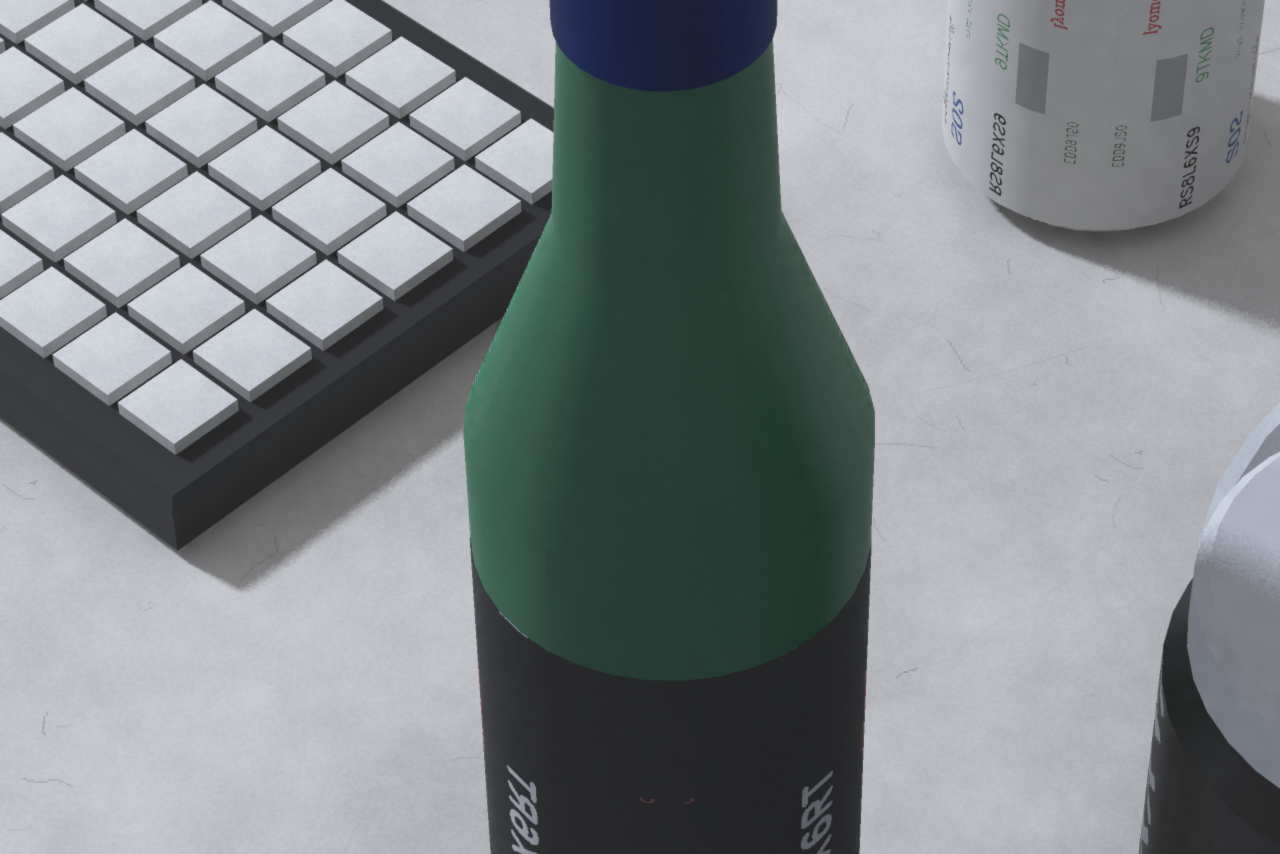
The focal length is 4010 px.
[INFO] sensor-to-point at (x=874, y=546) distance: 753 millimetres
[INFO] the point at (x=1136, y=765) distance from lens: 714 millimetres
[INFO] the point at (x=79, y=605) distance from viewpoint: 745 millimetres
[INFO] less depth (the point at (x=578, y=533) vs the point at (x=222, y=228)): the point at (x=578, y=533)
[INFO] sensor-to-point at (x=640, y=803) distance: 599 millimetres
